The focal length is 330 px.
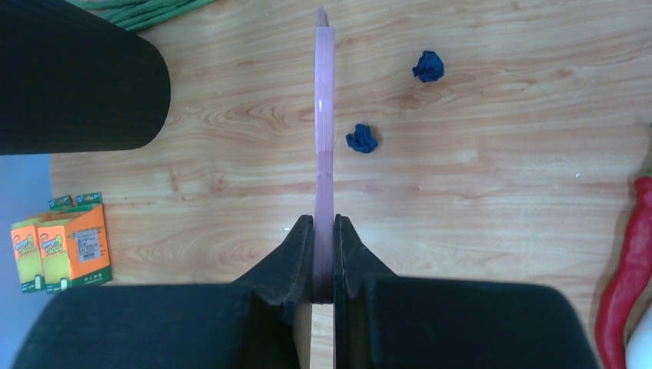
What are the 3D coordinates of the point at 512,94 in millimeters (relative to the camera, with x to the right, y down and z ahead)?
(195, -91, 337)

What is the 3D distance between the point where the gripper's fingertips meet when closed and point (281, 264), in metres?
0.061

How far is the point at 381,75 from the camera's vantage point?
387mm

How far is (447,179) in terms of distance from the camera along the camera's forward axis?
1.199 feet

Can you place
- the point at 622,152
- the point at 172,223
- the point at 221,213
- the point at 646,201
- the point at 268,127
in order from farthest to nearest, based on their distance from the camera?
the point at 172,223 → the point at 221,213 → the point at 268,127 → the point at 622,152 → the point at 646,201

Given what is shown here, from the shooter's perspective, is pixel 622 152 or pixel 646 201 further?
pixel 622 152

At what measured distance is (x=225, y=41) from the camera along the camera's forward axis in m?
0.468

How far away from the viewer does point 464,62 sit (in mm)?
353

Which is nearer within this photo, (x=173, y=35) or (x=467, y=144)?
(x=467, y=144)

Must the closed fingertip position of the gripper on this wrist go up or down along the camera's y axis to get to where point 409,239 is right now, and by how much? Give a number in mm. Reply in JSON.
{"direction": "down", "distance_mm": 48}

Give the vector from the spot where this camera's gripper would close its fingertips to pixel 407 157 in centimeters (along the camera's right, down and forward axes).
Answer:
(10.3, -4.7, 23.1)

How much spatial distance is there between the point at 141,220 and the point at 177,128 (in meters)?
0.172

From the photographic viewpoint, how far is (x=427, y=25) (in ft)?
1.197

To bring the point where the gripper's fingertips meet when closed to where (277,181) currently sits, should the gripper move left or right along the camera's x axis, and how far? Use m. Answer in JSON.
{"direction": "left", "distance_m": 0.055}

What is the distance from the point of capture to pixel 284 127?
439 millimetres

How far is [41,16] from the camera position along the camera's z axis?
13.66 inches

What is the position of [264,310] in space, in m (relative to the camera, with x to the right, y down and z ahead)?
(-0.007, 0.017, 0.043)

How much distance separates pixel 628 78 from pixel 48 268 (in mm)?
817

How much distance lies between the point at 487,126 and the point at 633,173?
0.133 meters

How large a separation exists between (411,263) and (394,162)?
119 mm

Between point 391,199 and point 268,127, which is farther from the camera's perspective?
point 268,127

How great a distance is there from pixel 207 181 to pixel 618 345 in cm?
50.6

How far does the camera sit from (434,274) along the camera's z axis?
37.6cm

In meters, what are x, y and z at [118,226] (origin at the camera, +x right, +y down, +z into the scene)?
(-0.359, 0.077, 0.574)

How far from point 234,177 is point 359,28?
25.8 centimetres

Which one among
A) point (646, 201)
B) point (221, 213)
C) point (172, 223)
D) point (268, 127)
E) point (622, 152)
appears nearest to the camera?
point (646, 201)

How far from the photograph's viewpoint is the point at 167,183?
1.723 ft
